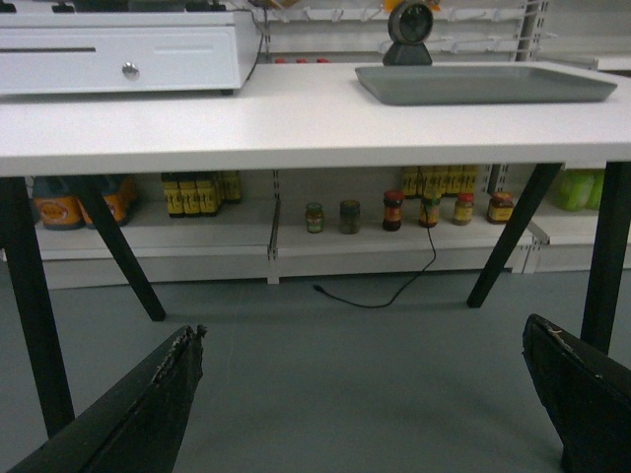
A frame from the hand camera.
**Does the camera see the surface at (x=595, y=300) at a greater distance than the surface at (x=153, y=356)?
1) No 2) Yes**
2

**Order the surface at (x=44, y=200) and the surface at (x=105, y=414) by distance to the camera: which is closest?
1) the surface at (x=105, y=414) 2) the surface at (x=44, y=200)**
1

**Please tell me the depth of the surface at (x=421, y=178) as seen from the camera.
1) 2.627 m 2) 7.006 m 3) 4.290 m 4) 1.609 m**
4

